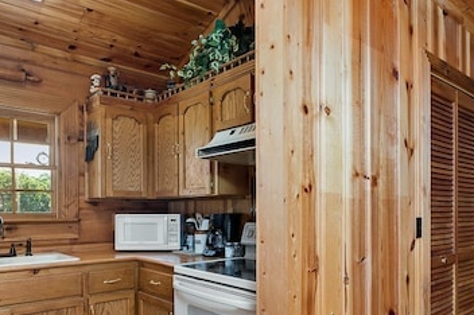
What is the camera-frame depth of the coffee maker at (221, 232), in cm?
306.4
